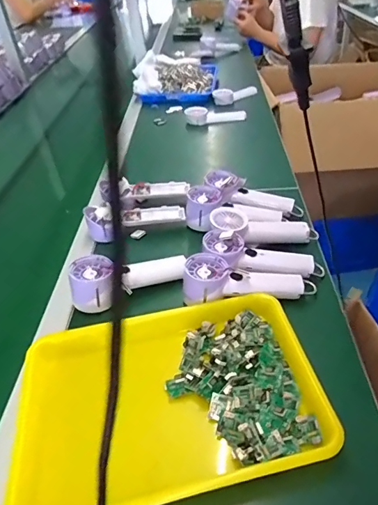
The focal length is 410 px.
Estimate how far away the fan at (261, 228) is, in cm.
70.4
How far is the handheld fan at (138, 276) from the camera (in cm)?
61.9
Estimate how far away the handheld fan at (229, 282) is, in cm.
60.7
